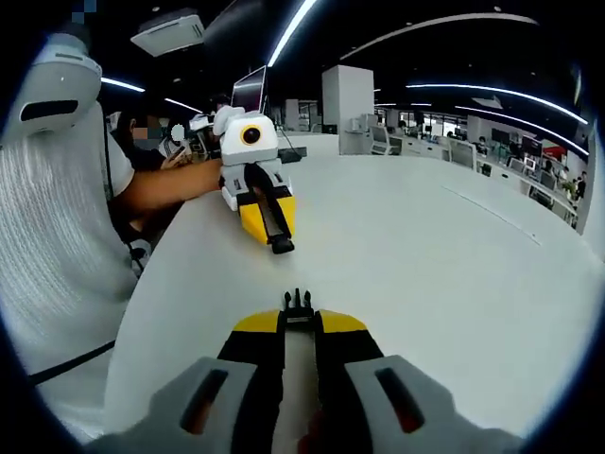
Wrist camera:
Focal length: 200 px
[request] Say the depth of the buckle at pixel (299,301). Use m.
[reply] About 0.138 metres from the camera.
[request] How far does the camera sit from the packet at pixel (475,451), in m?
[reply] I'd need a view that shows the packet, and this one doesn't.
